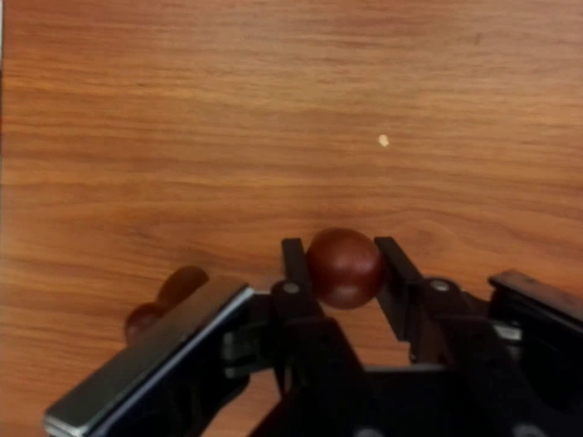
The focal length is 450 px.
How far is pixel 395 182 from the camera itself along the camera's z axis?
21.9cm

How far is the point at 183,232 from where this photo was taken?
0.228 meters

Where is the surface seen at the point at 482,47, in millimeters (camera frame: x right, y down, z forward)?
(87, -78, 208)

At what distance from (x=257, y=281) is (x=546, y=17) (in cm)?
18.1

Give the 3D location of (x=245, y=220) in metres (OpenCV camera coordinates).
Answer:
(-0.023, 0.001, 0.225)

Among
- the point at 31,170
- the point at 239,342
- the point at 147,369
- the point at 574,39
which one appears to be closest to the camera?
the point at 147,369

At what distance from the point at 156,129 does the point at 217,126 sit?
3.1cm

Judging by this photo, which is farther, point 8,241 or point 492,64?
point 8,241

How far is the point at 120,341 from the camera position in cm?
23.8

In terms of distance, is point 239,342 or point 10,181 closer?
point 239,342

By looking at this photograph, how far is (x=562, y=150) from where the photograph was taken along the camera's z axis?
8.39 inches

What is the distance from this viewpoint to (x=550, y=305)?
117 millimetres

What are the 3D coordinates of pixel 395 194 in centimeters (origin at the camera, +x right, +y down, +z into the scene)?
(5.0, -1.2, 22.0)

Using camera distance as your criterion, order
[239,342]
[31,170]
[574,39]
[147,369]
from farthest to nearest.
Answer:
[31,170] > [574,39] > [239,342] > [147,369]

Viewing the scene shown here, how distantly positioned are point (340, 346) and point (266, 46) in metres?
0.162

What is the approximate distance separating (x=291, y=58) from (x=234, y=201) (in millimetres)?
74

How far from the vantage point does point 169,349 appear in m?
0.097

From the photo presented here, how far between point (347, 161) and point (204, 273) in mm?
90

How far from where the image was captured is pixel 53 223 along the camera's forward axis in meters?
0.230

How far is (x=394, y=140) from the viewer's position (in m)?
0.216

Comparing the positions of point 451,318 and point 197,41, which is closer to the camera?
point 451,318

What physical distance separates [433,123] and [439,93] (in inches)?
0.55

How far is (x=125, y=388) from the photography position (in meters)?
0.085
